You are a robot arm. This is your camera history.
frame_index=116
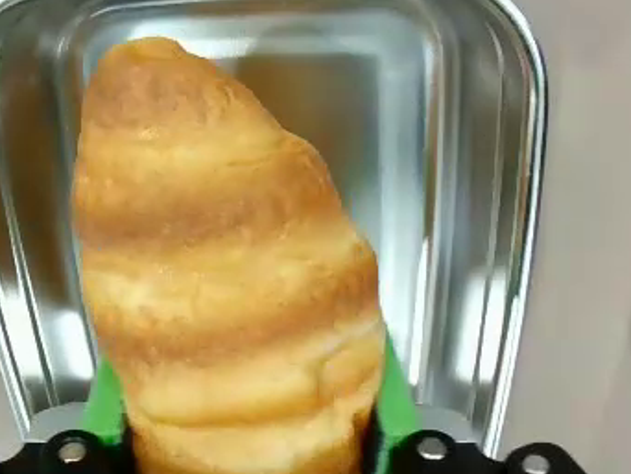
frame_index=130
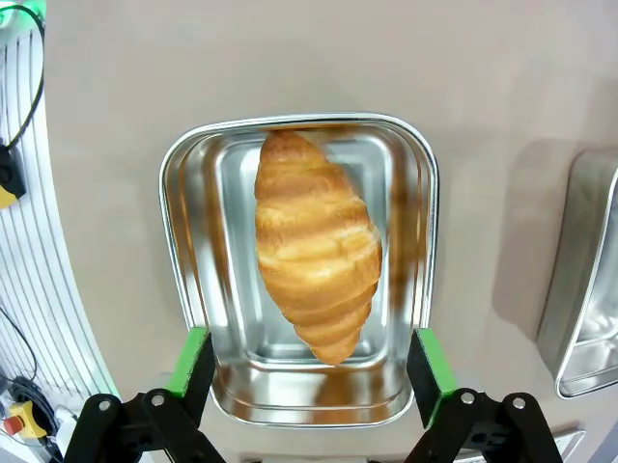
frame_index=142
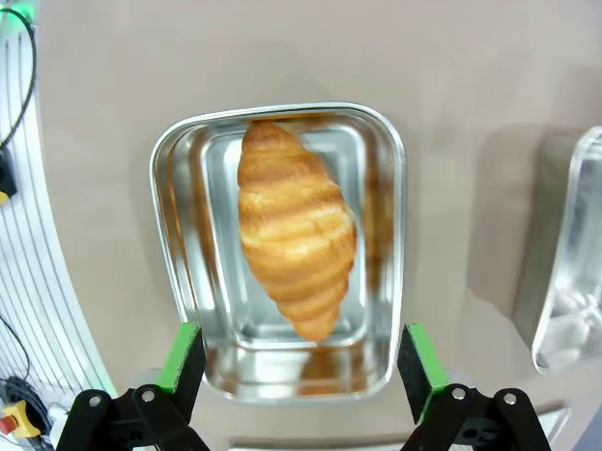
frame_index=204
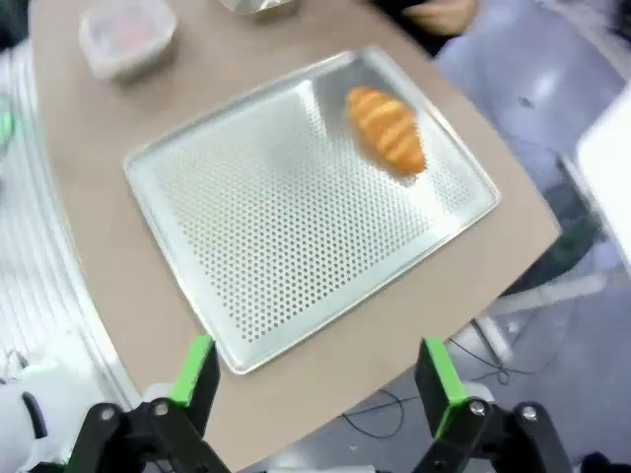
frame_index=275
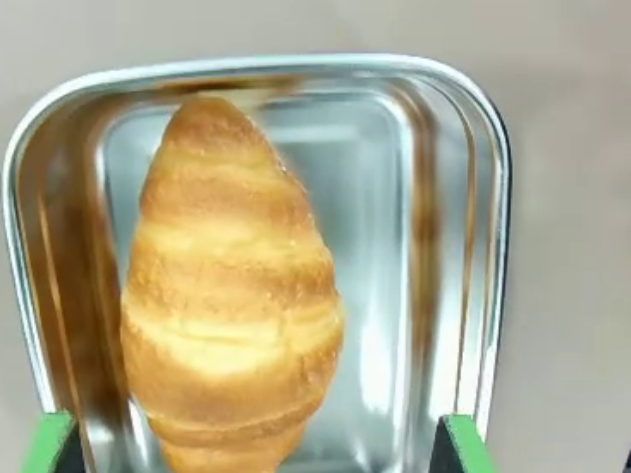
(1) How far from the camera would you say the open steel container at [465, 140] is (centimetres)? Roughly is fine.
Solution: About 17 centimeters from the camera.
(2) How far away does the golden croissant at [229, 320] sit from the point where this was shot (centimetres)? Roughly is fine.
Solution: I'd estimate 16 centimeters.
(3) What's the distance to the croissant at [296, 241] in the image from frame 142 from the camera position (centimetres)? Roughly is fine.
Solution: The camera is 19 centimeters from the croissant at [296, 241] in the image from frame 142.
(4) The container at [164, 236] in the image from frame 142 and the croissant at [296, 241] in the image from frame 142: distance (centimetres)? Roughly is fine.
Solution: ~7 centimeters
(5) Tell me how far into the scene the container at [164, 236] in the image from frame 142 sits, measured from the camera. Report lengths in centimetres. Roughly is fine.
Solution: It's 18 centimeters away.
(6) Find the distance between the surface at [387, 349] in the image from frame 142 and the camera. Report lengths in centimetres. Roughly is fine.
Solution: It's roughly 20 centimeters from the lens.
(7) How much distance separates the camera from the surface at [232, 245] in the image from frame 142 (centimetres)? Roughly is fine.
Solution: The surface at [232, 245] in the image from frame 142 sits about 24 centimeters away.
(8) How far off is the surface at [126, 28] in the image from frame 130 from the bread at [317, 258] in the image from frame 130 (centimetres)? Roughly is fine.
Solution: Best guess: 19 centimeters.
